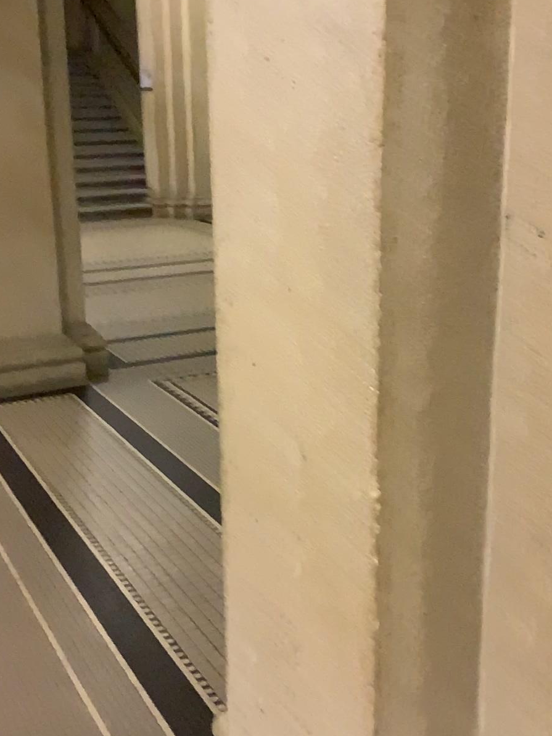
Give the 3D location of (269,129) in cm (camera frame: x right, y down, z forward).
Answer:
(-1, -35, 144)

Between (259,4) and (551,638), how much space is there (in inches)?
38.1

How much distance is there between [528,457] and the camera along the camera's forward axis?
4.30 ft

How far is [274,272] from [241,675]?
80 centimetres

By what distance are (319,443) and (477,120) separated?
19.6 inches

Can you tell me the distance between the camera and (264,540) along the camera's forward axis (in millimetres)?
1661

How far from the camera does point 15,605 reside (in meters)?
3.12

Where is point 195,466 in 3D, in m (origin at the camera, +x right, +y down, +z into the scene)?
(-0.35, 0.43, 4.28)

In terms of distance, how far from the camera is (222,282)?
1678 millimetres

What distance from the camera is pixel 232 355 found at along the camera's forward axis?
1679 millimetres

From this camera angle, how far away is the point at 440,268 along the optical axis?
1.27 metres

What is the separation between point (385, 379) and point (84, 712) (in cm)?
171

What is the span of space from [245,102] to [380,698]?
90 centimetres

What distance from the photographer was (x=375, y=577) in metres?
1.36

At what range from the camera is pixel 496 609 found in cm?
143

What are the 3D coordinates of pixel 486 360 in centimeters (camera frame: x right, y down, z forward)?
(29, -1, 135)

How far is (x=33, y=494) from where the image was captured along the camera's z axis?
396cm
